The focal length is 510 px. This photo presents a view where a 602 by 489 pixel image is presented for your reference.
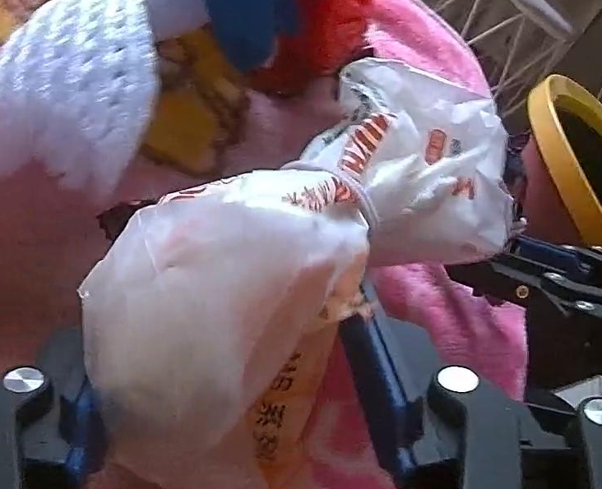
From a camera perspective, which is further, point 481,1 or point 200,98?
point 481,1

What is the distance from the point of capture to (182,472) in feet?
0.313

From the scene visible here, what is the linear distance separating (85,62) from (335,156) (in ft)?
0.232

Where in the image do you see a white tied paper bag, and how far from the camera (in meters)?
(259, 266), 0.085 meters

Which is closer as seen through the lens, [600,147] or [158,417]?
[158,417]

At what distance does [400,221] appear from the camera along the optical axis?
145 mm

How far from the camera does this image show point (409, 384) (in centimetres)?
8.7

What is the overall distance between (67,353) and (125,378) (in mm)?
14

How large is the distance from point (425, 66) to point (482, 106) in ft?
0.579

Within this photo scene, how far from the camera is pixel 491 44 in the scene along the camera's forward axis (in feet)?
4.238

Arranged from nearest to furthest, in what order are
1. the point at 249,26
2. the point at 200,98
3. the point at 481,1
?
the point at 249,26
the point at 200,98
the point at 481,1

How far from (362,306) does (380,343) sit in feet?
0.034

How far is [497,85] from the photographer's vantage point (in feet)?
3.784

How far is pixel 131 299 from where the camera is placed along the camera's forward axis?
0.086 metres

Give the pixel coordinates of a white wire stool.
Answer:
[522, 11]

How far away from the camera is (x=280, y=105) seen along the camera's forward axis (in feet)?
0.750

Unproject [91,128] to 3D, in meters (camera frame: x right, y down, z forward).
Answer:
(-0.051, -0.027, 0.113)

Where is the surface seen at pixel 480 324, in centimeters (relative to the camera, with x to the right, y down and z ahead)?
(8.3, 3.8, 22.3)

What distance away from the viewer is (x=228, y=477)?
3.85 inches
